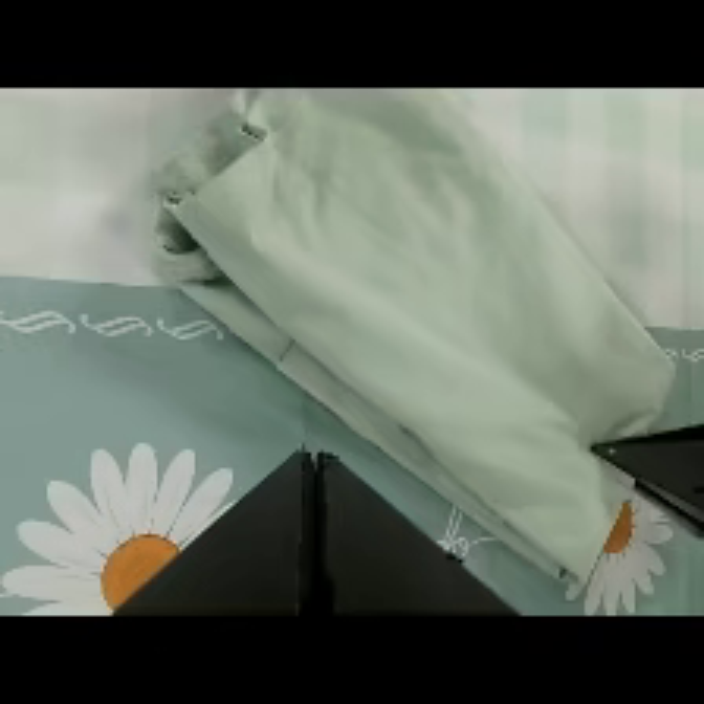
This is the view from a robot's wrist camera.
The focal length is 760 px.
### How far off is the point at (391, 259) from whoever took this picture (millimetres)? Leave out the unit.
404

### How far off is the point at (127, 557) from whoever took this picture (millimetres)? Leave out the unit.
334

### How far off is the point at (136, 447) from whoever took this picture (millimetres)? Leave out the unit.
338

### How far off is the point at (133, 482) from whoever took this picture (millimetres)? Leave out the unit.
337

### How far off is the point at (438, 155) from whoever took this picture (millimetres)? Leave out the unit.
425

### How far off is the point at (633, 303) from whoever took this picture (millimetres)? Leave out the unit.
510

